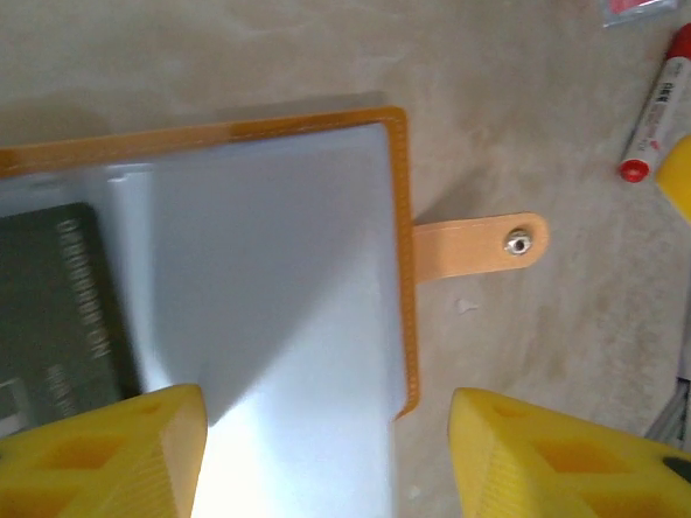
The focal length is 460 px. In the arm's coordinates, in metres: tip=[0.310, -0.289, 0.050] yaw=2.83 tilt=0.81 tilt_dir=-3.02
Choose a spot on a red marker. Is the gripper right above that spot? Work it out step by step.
Red marker: pixel (643, 151)
Going straight down, the gripper lands at: (256, 370)
Offset right in the picture ≈ 0.283 m
Offset up in the picture ≈ 0.063 m
Picture right, in the arm's axes = (cos(yaw), sin(yaw)) = (cos(2.83), sin(2.83)) = (-0.952, 0.307)
Picture up, in the arm's axes = (-sin(yaw), cos(yaw)) = (-0.307, -0.952)
Move = offset right × picture right + offset up × picture up = 0.283 × (-0.952, 0.307) + 0.063 × (-0.307, -0.952) = (-0.289, 0.027) m
Goal = tip + move = (0.310, -0.289) + (-0.289, 0.027) = (0.021, -0.262) m
Length of the move = √((-0.289)² + 0.027²) = 0.290 m
Lined up (within 0.02 m)? 0.290 ≥ 0.02, so no
